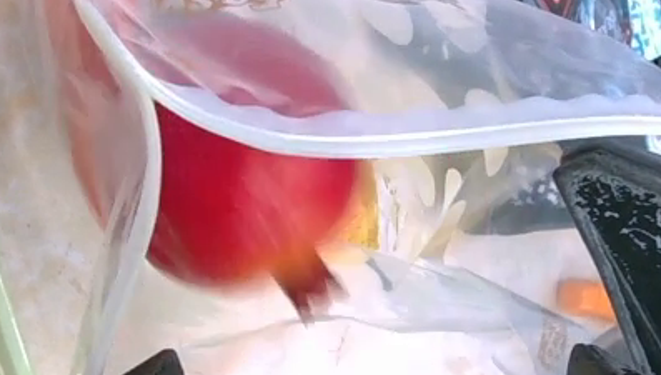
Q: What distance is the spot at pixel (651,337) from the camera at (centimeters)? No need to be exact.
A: 18 centimeters
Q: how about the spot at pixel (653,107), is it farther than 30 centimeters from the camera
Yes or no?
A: No
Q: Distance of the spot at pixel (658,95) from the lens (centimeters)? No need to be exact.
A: 15 centimeters
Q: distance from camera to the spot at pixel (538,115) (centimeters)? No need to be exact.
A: 15 centimeters
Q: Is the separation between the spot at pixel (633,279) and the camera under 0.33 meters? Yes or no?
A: Yes
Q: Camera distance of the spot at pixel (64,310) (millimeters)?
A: 315 millimeters
